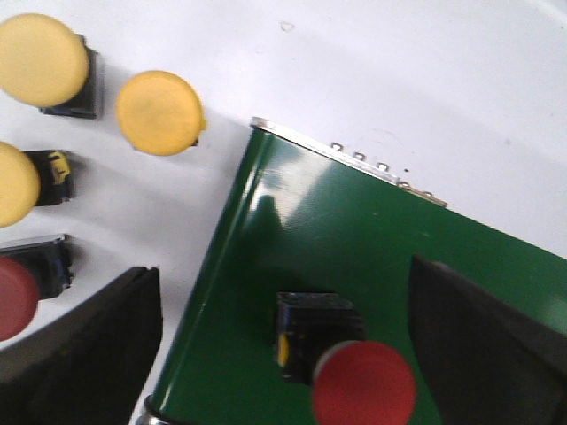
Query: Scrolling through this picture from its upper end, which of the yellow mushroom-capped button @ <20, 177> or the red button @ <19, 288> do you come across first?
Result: the yellow mushroom-capped button
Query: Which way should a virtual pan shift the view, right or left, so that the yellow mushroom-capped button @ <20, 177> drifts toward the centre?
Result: left
